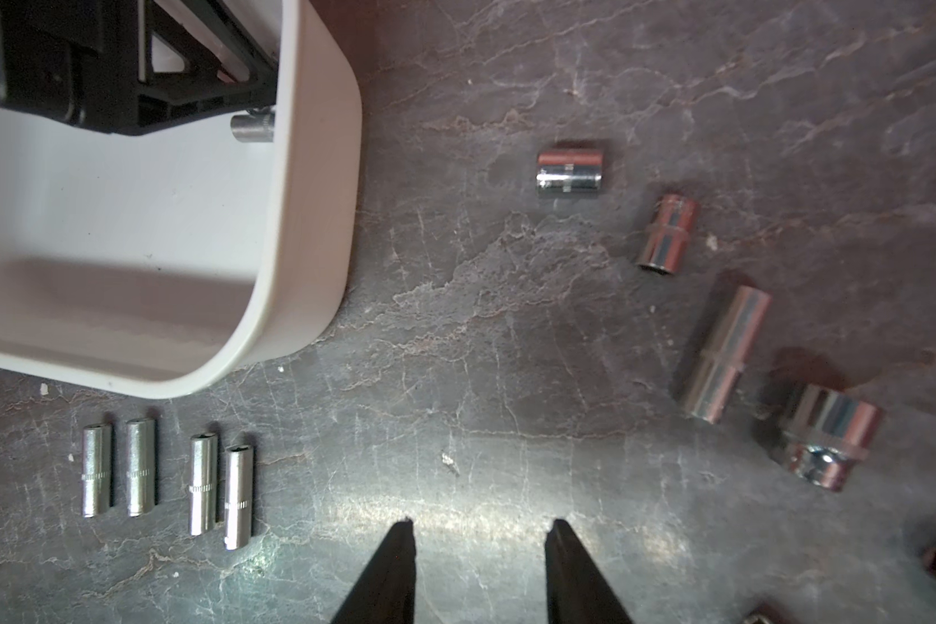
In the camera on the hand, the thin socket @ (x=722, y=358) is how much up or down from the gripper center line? up: 0.7 inches
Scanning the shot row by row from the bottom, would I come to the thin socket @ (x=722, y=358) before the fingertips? no
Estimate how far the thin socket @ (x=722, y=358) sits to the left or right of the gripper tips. right: 3.5 inches
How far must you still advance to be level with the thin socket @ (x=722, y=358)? ~2.2 inches
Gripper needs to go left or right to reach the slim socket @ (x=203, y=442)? left
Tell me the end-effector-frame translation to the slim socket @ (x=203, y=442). left: 5.5 inches, down: 1.8 inches and forward: 3.4 inches
